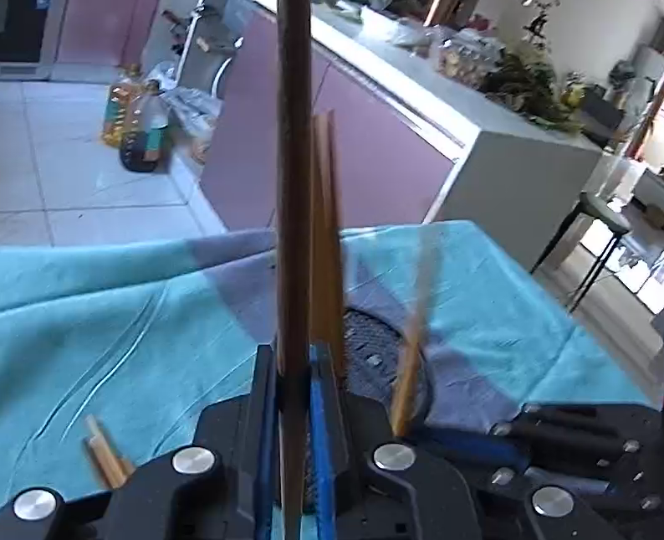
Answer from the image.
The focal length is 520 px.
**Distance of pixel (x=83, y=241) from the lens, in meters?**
1.385 m

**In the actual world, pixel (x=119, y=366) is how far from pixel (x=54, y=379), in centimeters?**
4.3 cm

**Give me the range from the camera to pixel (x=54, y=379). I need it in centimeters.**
26.8 cm

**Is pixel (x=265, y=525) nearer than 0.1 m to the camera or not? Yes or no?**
yes

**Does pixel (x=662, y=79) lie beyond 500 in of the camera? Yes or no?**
no

